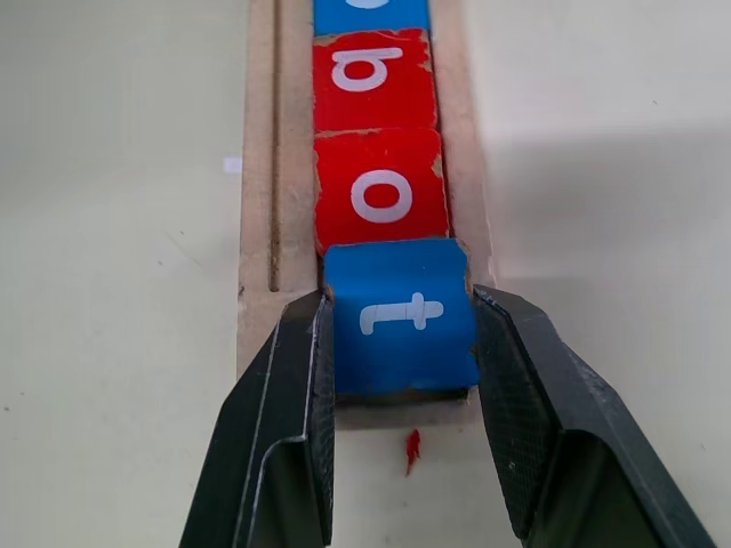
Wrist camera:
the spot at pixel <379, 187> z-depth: 4.0 in
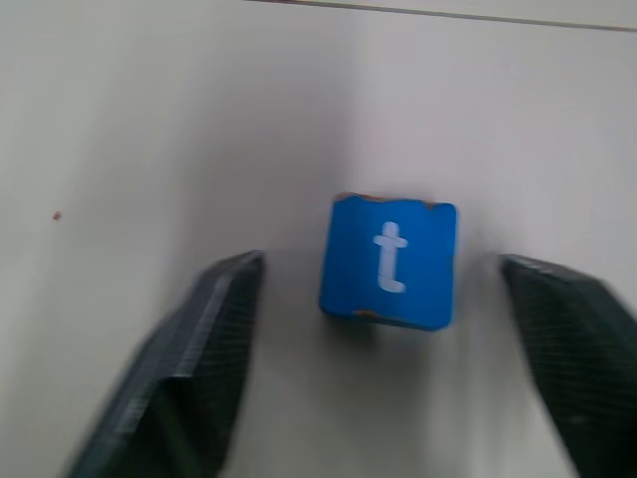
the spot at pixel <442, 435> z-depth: 3.5 in
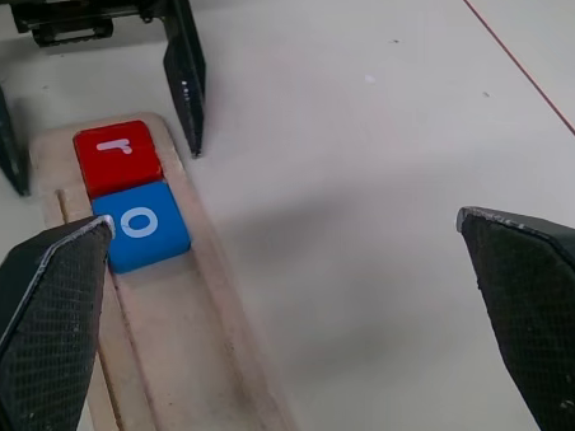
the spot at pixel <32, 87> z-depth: 8.7 in
